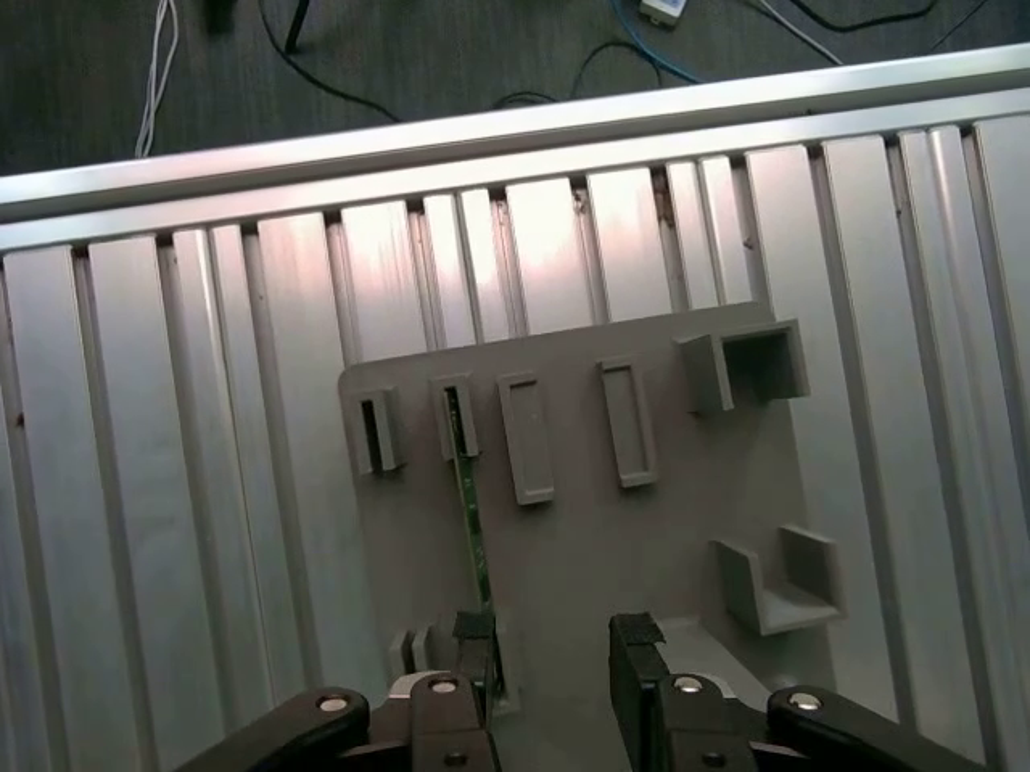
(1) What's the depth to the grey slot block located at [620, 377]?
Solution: 11.4 in
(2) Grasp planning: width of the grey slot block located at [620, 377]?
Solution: 0.7 in
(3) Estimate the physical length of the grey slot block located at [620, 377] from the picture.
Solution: 2.3 in
